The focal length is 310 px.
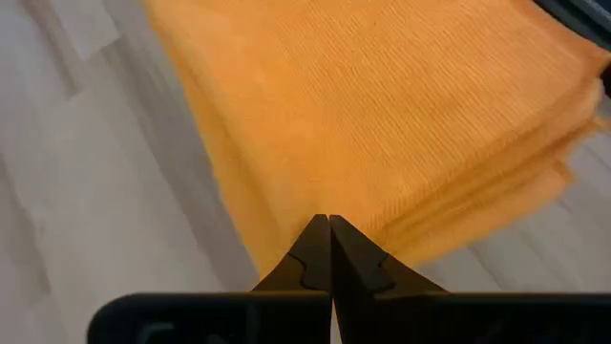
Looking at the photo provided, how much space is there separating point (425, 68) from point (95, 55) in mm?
280

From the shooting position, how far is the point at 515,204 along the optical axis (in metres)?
0.144

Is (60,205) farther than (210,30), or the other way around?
(60,205)

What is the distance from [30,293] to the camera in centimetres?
22.2

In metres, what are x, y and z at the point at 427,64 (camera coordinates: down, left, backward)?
(-0.051, -0.057, -0.143)

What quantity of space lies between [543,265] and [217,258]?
0.202 metres

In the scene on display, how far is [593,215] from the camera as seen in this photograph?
0.596 ft

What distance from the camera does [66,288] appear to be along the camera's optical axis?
21.9 cm

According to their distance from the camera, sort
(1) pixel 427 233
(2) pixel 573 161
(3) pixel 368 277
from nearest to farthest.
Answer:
(3) pixel 368 277, (1) pixel 427 233, (2) pixel 573 161

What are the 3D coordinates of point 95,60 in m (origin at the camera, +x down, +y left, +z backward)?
(-0.100, 0.185, -0.271)

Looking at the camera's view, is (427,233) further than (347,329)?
Yes

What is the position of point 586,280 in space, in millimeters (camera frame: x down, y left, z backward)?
(61, -160, -174)

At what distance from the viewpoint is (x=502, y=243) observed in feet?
0.608

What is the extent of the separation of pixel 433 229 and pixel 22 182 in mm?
309

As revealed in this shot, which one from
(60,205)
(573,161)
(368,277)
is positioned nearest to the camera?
(368,277)

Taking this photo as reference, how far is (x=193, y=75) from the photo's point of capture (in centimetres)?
14.7

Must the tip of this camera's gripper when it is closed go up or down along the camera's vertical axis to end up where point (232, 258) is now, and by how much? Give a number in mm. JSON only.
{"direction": "down", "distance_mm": 38}

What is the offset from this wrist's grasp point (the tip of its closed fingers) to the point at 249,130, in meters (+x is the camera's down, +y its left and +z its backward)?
(-0.038, 0.035, -0.029)

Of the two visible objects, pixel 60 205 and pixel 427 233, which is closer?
pixel 427 233

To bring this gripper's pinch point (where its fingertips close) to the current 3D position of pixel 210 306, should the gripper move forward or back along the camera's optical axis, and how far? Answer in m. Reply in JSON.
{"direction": "back", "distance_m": 0.074}

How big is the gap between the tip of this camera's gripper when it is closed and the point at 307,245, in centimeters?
3.1

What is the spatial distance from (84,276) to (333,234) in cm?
22.0

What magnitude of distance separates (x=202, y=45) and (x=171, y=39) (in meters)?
0.017

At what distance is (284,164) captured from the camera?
134 mm

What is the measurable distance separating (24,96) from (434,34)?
33.7cm

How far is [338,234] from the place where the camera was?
0.285 ft

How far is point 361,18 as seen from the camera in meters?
0.151
